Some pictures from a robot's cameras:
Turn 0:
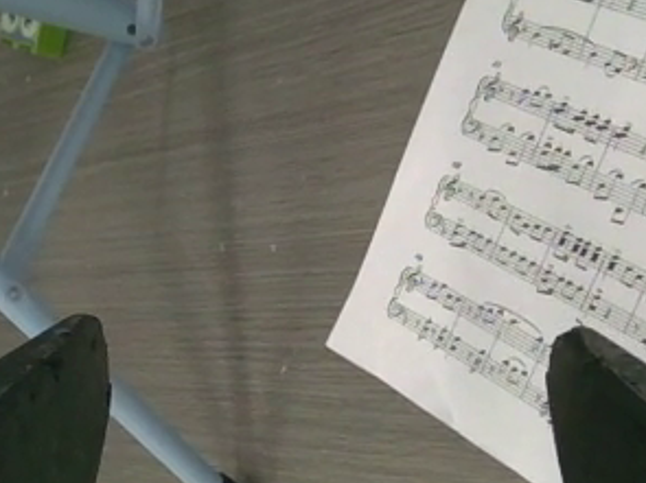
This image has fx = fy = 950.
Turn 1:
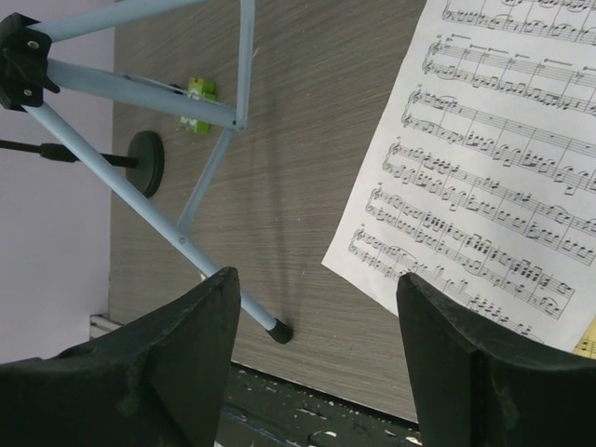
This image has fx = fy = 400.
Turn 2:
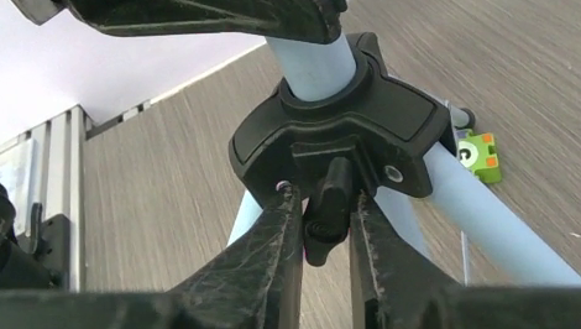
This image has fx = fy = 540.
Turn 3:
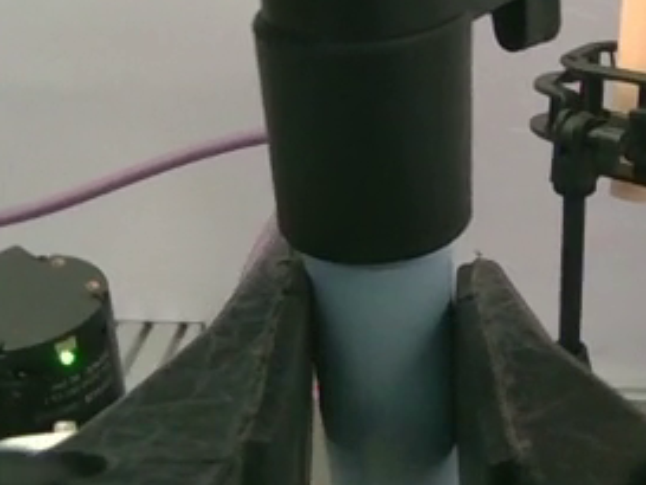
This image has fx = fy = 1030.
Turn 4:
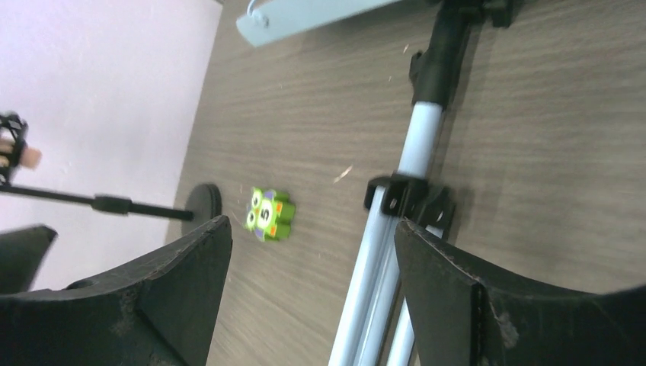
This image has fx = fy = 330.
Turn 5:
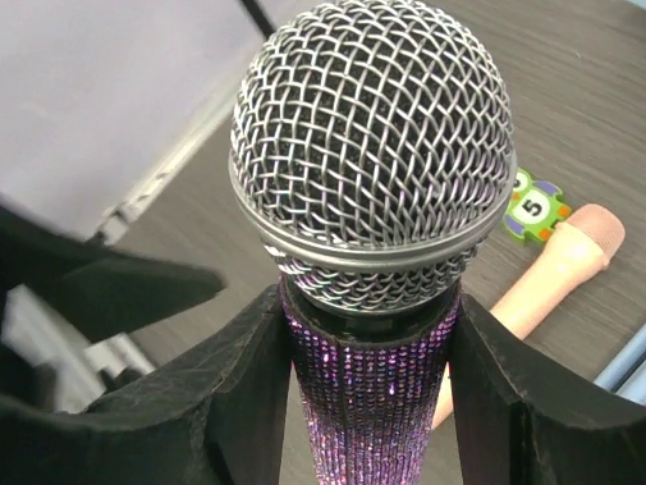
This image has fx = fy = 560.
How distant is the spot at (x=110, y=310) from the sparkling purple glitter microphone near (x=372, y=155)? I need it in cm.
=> 23.9
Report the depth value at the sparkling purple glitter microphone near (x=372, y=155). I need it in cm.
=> 8.2
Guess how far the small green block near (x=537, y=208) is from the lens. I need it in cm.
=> 44.3
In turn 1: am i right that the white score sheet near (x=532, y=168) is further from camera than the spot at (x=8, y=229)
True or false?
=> false
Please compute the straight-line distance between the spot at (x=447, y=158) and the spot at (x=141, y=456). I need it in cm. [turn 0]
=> 23.9
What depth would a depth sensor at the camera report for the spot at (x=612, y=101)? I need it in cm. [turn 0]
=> 33.5
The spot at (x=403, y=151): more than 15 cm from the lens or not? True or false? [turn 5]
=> false
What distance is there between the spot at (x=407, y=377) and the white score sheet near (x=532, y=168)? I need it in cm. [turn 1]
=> 19.2
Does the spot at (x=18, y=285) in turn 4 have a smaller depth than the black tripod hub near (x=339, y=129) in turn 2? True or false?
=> false
